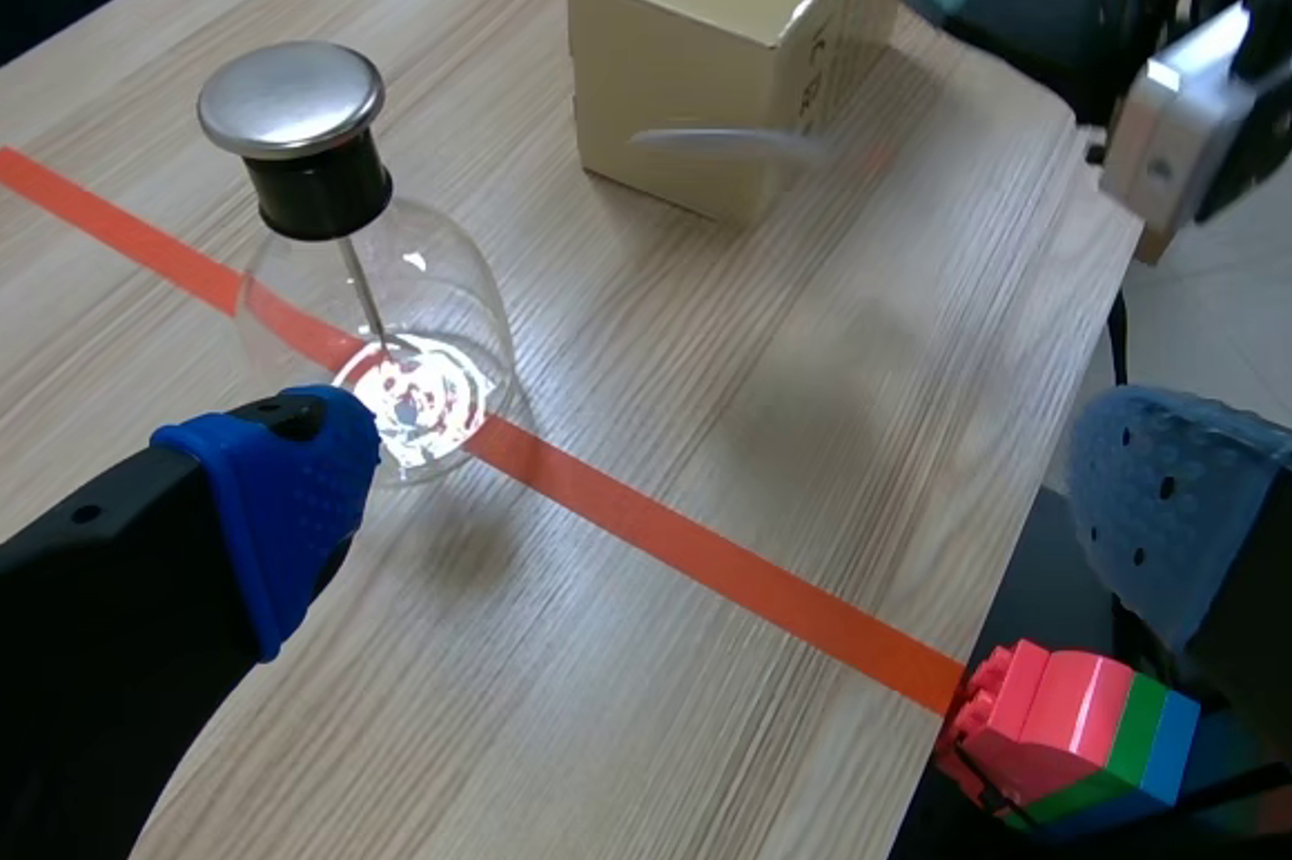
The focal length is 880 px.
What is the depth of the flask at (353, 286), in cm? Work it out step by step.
Real span ≈ 16.2 cm
Endpoints: (240, 59), (447, 472)
Apparent span = sqrt((447 - 240)^2 + (472 - 59)^2) = 462 px
Distance from the camera = focal length * real span / apparent span = 880 * 16.2 / 462 = 30.9 cm
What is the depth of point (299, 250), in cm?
27.4
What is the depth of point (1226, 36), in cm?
20.4
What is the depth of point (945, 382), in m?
0.368
